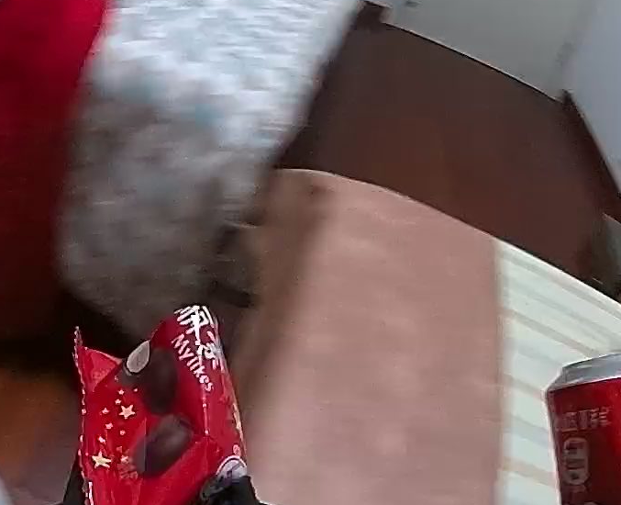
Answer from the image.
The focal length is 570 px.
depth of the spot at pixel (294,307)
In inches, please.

17.6

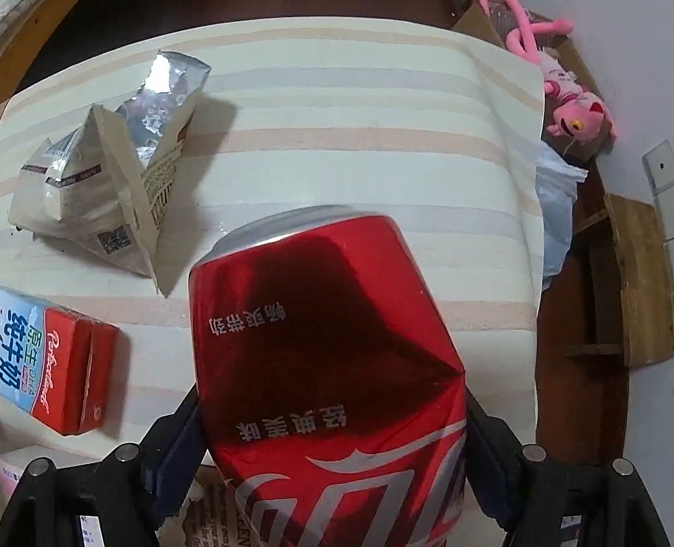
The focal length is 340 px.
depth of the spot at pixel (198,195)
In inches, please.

5.8

